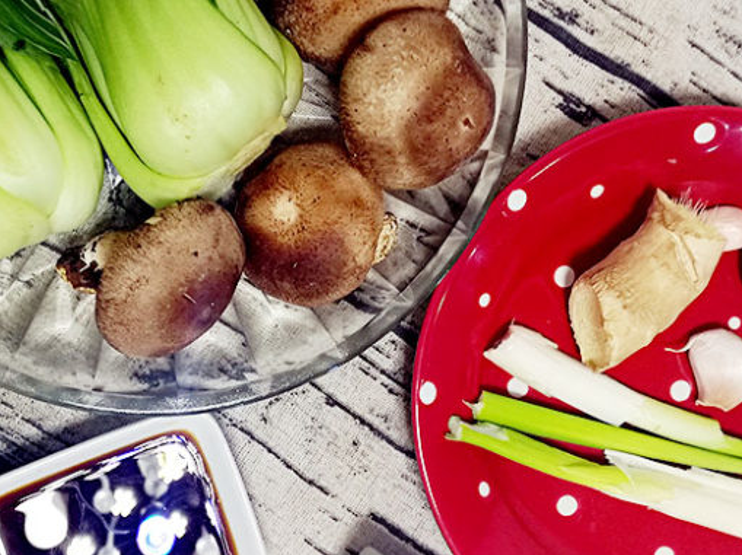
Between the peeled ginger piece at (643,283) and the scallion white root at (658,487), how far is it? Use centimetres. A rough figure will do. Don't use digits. Seven centimetres
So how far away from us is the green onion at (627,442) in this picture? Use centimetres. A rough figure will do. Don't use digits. Forty-four centimetres
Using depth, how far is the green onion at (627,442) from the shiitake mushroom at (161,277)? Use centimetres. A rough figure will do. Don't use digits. Seventeen centimetres
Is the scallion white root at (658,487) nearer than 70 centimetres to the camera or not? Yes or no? Yes
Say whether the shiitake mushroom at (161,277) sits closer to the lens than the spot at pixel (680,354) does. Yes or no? Yes
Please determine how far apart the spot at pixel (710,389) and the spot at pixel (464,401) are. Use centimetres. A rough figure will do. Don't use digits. Eight centimetres
